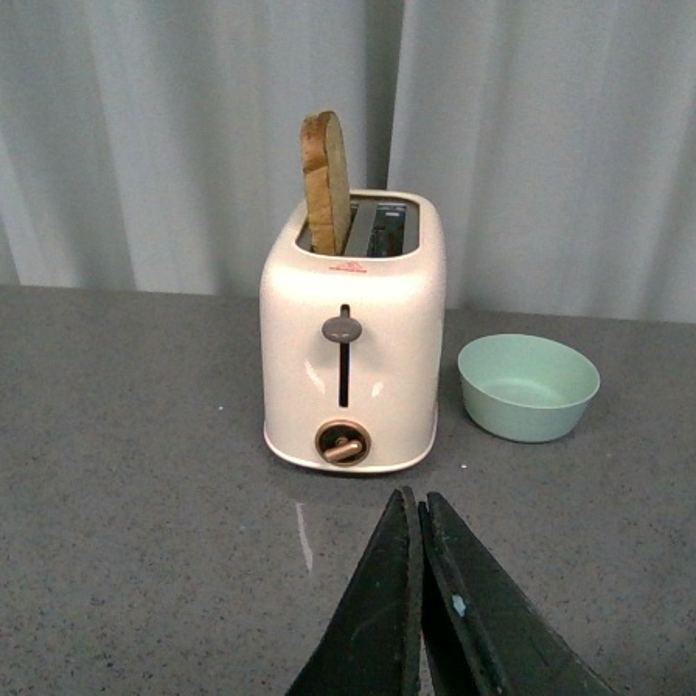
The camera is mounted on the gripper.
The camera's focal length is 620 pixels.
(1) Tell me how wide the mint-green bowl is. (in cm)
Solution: About 11.3cm
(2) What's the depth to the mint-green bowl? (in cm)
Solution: About 58.3cm
